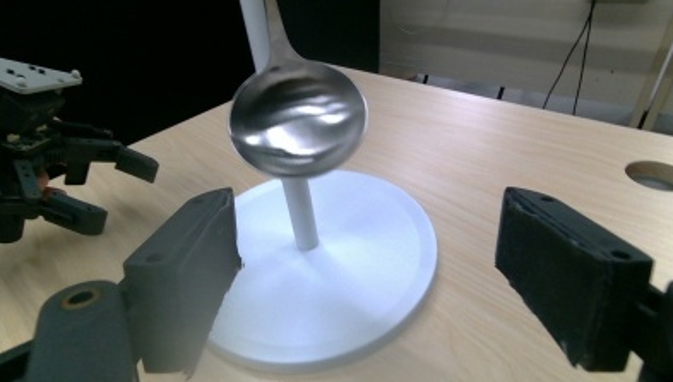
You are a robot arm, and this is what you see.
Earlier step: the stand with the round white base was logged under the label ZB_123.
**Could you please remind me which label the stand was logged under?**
The stand was logged under the label ZB_123.

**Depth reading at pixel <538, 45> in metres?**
1.340 m.

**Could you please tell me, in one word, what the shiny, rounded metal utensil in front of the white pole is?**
Ladle

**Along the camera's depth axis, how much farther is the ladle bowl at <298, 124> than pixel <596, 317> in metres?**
0.114 m.

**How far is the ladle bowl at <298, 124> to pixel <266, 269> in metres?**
0.147 m.

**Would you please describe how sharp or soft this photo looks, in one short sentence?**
The photo looks rather soft and slightly blurry.

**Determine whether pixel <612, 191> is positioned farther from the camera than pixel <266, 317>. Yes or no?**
Yes.

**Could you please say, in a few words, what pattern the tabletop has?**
Light wood grain

